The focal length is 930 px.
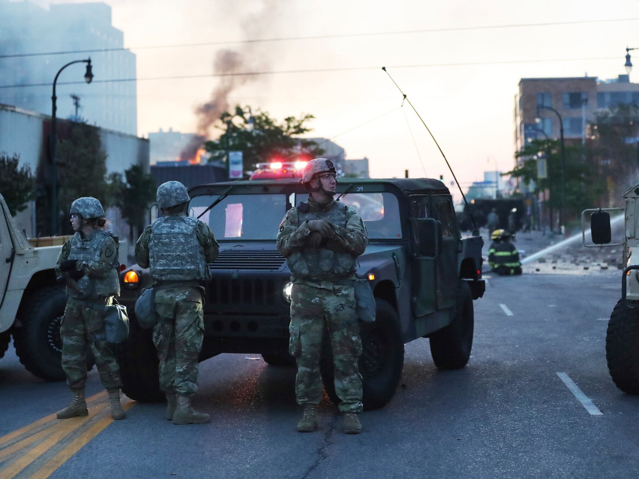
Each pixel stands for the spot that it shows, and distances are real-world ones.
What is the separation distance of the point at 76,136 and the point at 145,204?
689cm

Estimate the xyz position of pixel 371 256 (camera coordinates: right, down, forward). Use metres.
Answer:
(0.43, 0.14, 7.65)

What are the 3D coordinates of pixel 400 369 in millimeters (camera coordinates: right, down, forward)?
(661, 1064, 7588)

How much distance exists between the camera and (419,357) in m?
11.0

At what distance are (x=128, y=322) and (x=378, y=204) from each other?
2.62 m

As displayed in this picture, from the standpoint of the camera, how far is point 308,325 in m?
6.63

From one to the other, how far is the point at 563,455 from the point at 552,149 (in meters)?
74.0

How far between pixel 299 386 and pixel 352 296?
75 cm

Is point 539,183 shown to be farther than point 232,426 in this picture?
Yes

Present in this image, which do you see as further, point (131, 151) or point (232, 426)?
point (131, 151)

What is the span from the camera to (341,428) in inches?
268

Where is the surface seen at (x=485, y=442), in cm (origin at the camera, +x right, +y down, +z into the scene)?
(115, 140, 638)

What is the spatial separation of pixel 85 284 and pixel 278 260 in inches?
60.5

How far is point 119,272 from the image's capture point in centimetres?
919

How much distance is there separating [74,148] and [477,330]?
32.8 meters

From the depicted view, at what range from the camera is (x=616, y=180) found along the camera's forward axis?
76.6 m

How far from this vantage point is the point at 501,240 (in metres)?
26.7

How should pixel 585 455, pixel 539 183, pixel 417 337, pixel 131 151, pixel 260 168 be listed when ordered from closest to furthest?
pixel 585 455 < pixel 417 337 < pixel 260 168 < pixel 131 151 < pixel 539 183

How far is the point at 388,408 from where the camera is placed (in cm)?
759

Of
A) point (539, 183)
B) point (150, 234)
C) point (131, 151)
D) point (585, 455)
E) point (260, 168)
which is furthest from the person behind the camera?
point (539, 183)

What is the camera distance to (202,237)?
7054mm

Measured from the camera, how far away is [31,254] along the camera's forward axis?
9283 mm

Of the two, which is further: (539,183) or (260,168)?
(539,183)
